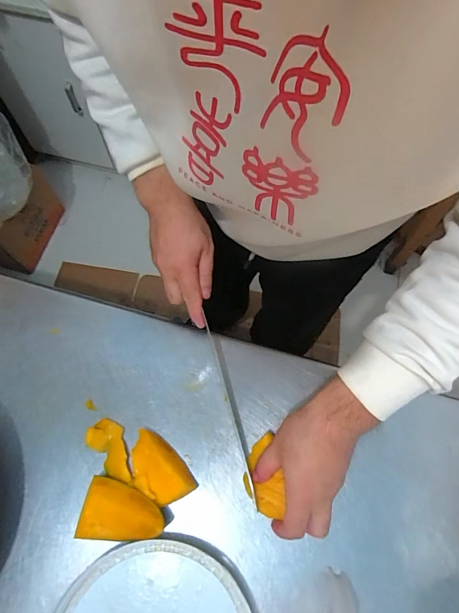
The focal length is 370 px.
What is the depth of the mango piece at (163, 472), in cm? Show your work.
Edge pixels: (138, 429), (195, 489)
Physical size ≈ 9.1 cm
Apparent size = √((195 - 138)² + (489 - 429)²) = 83 px
Distance from the camera = focal length · physical size / apparent size = 370 · 9.1 / 83 = 40.6 cm
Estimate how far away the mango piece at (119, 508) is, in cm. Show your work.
Edge pixels: (76, 524), (165, 524)
Physical size ≈ 9.4 cm
Apparent size = 165 - 76 = 89 px
Distance from the camera = focal length · physical size / apparent size = 370 · 9.4 / 89 = 39.1 cm
